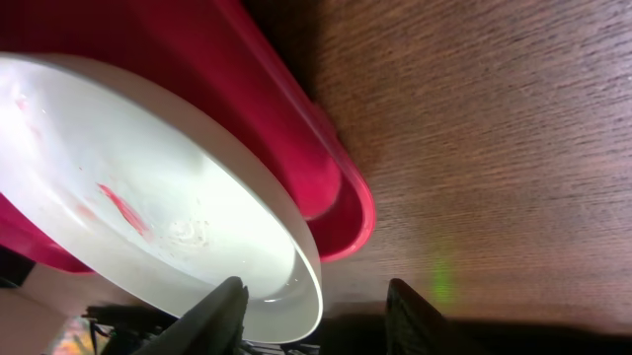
<question>is pixel (282, 124) more distant from the lens than pixel (545, 106)
Format: JSON</question>
<answer>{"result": true}</answer>
<question>Pixel (435, 213) is it farther from camera than pixel (297, 29)? Format: JSON</question>
<answer>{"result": true}</answer>
<question>What's the range from the camera to pixel (286, 169), in cm? Round it. Format: JSON</question>
<answer>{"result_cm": 13}</answer>
